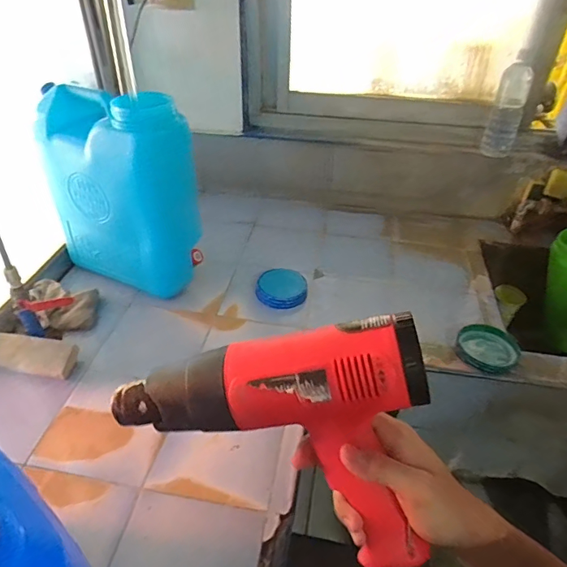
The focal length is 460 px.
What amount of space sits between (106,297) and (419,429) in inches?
30.93

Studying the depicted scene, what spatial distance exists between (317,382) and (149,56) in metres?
1.270

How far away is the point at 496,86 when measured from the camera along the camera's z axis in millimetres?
1218

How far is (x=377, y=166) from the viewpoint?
145.8 centimetres

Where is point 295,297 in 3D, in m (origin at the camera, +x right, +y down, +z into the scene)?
(0.026, 0.032, 1.028)

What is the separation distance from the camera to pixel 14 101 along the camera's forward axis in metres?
0.918

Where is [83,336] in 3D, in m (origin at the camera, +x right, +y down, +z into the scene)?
(-0.423, 0.113, 0.966)

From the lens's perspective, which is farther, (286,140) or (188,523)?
(286,140)

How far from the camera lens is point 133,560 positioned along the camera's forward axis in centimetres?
62.1

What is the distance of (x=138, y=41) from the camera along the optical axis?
49.88 inches

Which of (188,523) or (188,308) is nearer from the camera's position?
(188,523)

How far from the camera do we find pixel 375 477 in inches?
12.84

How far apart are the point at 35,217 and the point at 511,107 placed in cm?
121.8

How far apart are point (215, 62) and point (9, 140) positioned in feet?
1.917

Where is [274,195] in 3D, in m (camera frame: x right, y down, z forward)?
(-0.029, -0.273, 1.417)

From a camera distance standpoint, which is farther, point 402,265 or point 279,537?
point 402,265

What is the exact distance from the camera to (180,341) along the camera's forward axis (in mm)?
964

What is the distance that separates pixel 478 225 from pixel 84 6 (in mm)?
1167

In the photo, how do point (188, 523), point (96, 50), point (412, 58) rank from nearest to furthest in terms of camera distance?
point (188, 523)
point (96, 50)
point (412, 58)

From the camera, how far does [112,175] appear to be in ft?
2.871

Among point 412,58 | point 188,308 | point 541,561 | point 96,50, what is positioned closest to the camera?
point 541,561

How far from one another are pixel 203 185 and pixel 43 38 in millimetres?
526

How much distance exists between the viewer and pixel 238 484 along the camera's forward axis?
0.745m
